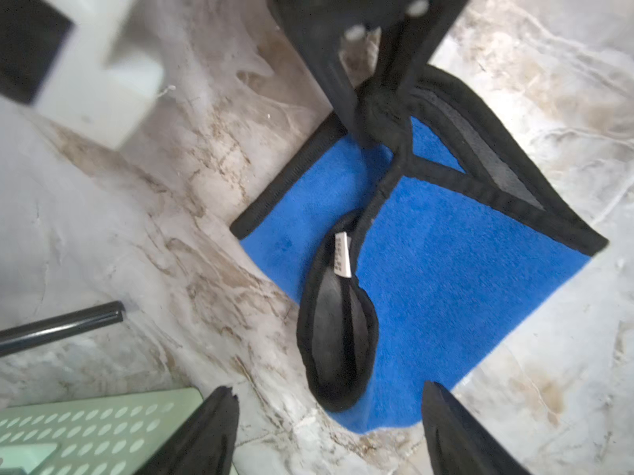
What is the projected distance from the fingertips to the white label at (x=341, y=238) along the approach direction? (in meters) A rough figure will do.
0.07 meters
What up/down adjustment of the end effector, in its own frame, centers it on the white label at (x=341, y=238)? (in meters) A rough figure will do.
0.02 meters up
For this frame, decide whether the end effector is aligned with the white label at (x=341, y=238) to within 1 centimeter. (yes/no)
no
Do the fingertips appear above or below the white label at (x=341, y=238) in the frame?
below
